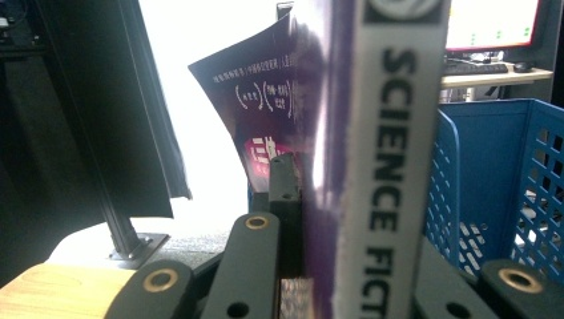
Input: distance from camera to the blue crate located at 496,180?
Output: Roughly 293 mm from the viewpoint.
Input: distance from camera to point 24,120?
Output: Roughly 1215 mm from the viewpoint.
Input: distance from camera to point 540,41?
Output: Roughly 1281 mm from the viewpoint.
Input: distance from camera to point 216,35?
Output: Roughly 1697 mm from the viewpoint.
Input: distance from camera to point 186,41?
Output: Roughly 1723 mm from the viewpoint.
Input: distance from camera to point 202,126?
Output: Roughly 1865 mm from the viewpoint.
